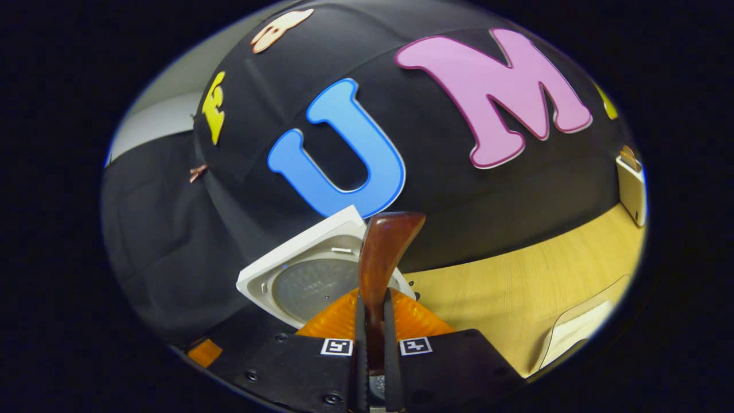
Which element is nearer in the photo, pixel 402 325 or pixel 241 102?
pixel 402 325

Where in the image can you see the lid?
[312, 275]

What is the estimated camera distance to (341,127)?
11.74 inches

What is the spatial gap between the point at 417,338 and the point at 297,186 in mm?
427

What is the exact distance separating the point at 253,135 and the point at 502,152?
1.801ft

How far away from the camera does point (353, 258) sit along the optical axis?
19.5cm

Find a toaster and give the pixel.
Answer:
[631, 183]

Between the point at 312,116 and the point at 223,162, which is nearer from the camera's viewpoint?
the point at 312,116

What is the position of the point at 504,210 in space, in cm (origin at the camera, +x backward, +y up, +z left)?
(-31.5, 0.2, -29.0)

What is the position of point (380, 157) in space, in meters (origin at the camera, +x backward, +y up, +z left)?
(-0.316, 0.111, -0.021)

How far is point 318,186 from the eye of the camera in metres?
0.400

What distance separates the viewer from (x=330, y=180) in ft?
1.255

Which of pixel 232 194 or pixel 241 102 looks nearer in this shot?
pixel 241 102

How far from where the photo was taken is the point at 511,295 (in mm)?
285

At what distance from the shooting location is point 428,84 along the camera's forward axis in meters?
0.212

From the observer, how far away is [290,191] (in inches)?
17.32

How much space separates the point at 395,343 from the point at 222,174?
0.730 metres

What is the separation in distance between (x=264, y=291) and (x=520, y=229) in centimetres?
52.7

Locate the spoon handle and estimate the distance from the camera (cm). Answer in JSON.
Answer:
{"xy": [381, 252], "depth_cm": 9.8}

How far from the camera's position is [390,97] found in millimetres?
244
